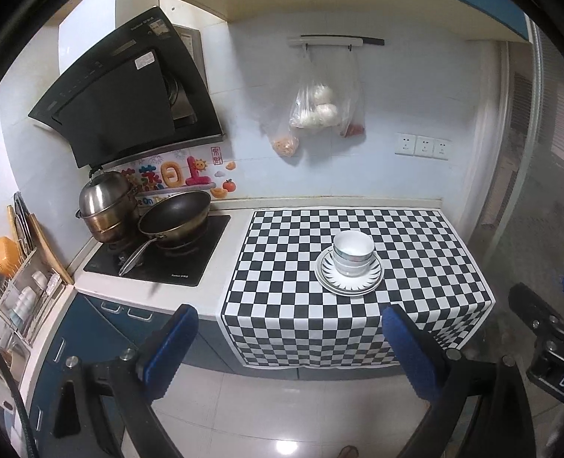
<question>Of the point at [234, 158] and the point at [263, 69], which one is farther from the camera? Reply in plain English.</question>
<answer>The point at [234, 158] is the more distant one.</answer>
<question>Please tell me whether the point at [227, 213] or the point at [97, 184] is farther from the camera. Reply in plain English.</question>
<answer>Probably the point at [227, 213].</answer>
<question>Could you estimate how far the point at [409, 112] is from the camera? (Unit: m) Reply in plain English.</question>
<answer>Somewhere near 0.69 metres.</answer>
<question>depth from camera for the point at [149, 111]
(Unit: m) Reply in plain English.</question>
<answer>The depth is 0.58 metres.</answer>
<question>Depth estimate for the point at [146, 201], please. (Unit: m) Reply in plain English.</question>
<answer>1.08 metres from the camera.</answer>
